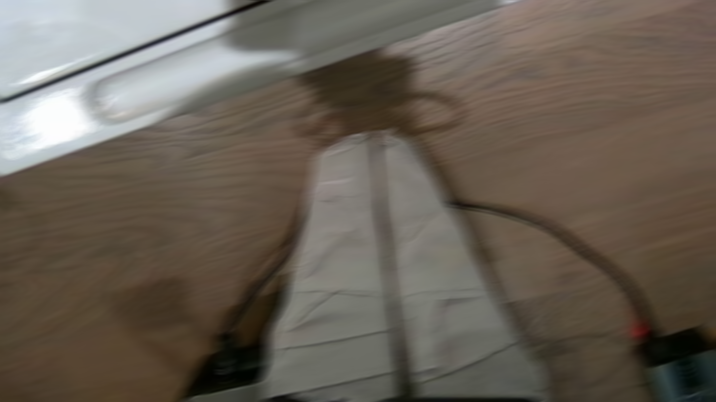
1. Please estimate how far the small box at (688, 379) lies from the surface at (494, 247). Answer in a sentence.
Taking depth into account, the small box at (688, 379) and the surface at (494, 247) are 36.8 centimetres apart.
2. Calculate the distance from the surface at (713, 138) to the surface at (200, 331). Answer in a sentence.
The Euclidean distance from the surface at (713, 138) to the surface at (200, 331) measures 85.6 centimetres.
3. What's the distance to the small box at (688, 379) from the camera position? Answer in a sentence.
By my estimate, the small box at (688, 379) is 84.1 centimetres from the camera.
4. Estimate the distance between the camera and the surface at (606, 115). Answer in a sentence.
The picture puts the surface at (606, 115) at a depth of 71.9 centimetres.
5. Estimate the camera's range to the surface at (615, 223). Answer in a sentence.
Seen from the camera, the surface at (615, 223) lies at a depth of 78.8 centimetres.
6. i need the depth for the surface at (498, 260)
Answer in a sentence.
The distance between the lens and the surface at (498, 260) is 82.6 centimetres.
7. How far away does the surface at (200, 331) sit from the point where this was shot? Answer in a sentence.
The distance from the camera to the surface at (200, 331) is 92.3 centimetres.
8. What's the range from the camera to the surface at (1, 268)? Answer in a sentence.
In this image, the depth of the surface at (1, 268) is roughly 89.5 centimetres.
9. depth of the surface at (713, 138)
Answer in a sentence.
The surface at (713, 138) lies at roughly 72.7 centimetres from the camera.
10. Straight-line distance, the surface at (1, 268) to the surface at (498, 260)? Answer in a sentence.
The estimated distance from the surface at (498, 260) to the surface at (1, 268) is 86.3 centimetres.
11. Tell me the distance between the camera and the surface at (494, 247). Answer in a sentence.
From the lens, the surface at (494, 247) is about 81.7 centimetres away.
